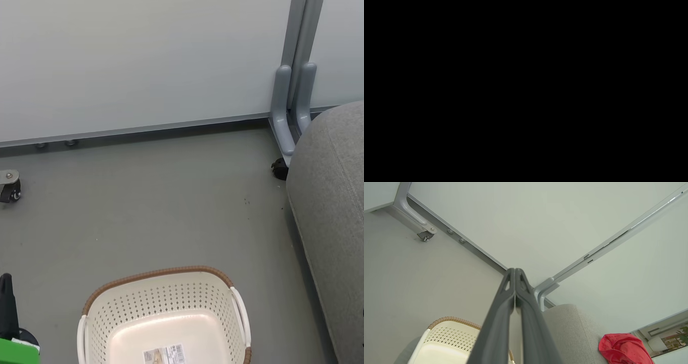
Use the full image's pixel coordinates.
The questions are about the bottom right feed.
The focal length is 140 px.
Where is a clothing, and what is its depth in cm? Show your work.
Location: (625, 354)
Edges: (600, 352), (648, 352)
Size in pixels = 648 - 600 = 48 px
True size ≈ 15.8 cm
Distance = focal length · true size / size in pixels = 140 · 15.8 / 48 = 46.1 cm
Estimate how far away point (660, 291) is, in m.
0.954
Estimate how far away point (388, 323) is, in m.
0.434
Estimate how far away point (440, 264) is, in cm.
69.3
